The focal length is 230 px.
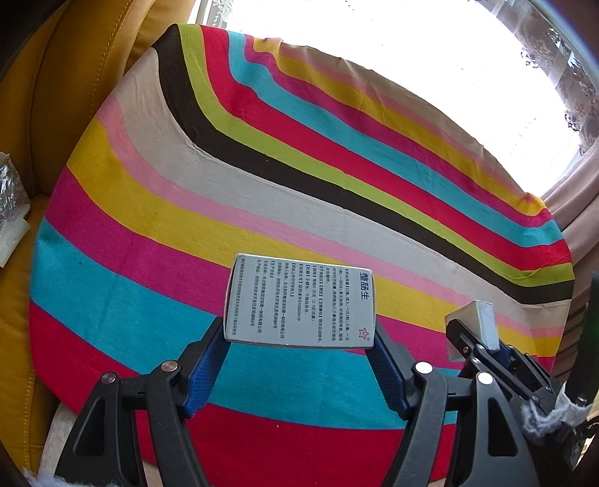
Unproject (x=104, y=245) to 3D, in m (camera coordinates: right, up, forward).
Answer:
(-0.157, 0.009, 0.139)

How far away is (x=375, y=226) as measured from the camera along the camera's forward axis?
0.26 m

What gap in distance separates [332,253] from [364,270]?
0.378ft

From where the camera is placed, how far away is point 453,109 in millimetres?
342

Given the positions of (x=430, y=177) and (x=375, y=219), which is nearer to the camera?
(x=375, y=219)

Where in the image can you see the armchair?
(48, 112)

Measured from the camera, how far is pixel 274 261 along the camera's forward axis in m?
0.10

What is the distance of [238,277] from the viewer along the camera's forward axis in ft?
0.31

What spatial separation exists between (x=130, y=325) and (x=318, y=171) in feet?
0.88

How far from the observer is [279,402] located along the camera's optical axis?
133 mm

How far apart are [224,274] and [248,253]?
28mm

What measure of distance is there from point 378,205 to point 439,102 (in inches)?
13.31

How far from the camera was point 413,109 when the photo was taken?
348 mm

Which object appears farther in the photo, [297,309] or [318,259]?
[318,259]

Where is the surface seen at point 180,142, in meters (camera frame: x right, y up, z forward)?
(-0.125, 0.123, 0.203)

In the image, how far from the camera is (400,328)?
19.4 cm

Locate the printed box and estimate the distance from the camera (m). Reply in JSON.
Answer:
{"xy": [300, 302], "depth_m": 0.093}

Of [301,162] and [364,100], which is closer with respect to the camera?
[301,162]

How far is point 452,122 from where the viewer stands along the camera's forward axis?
354 millimetres
